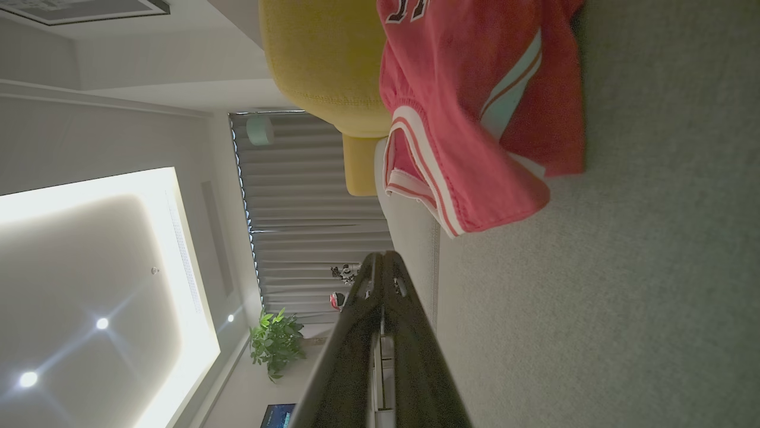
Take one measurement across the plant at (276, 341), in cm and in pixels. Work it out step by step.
Actual size ≈ 64.0 cm
Edges: (259, 321), (292, 360)
Size in the image = √((292 - 259)² + (360 - 321)²) = 51 px
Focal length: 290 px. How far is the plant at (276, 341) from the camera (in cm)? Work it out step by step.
Depth = focal length · actual size / size in the image = 290 · 64.0 / 51 = 363.9 cm
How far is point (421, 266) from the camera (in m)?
0.764
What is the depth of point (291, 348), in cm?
369.1
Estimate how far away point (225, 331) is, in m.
3.705
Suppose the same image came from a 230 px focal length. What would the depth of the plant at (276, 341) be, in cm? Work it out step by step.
Depth = focal length · actual size / size in the image = 230 · 64.0 / 51 = 288.6 cm
